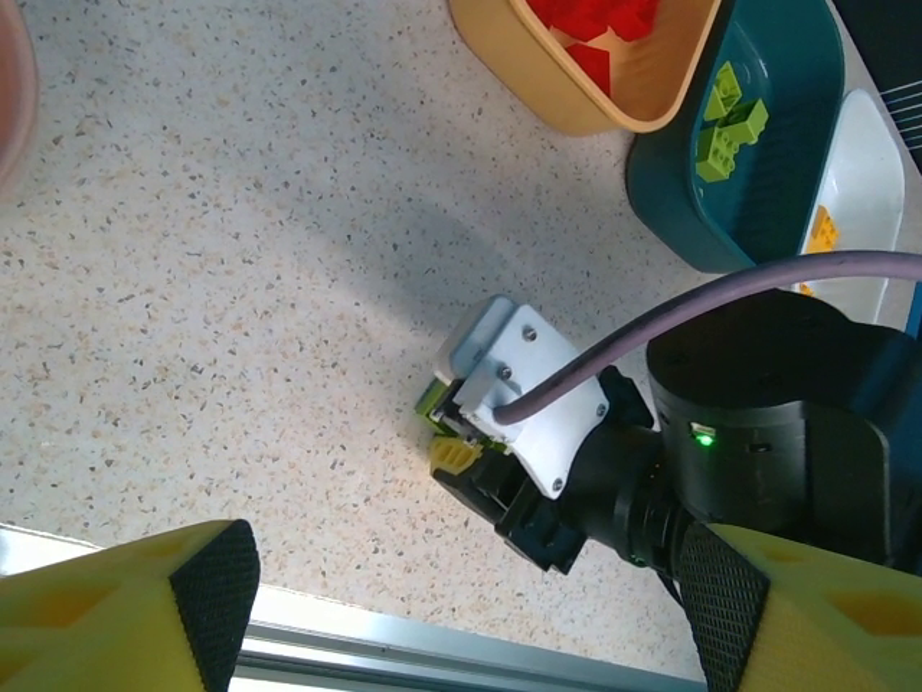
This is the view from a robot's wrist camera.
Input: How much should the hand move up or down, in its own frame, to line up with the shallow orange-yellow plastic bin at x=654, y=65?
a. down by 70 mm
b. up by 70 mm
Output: b. up by 70 mm
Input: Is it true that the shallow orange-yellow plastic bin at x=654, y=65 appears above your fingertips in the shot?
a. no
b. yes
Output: b. yes
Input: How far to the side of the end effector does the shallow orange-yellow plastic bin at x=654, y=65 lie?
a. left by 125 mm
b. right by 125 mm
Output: b. right by 125 mm
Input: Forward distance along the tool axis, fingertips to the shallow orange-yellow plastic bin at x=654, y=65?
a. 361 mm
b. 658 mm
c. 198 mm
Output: a. 361 mm
